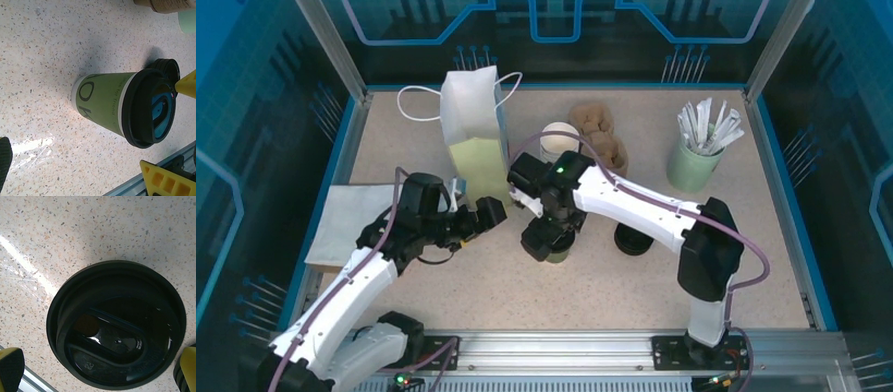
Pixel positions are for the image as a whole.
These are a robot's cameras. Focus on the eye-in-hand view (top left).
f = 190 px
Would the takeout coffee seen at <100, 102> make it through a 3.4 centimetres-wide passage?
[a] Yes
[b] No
b
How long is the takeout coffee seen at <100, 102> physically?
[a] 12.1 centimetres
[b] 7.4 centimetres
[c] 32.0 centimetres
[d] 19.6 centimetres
a
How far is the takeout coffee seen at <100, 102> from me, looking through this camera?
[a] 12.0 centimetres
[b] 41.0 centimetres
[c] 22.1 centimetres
c
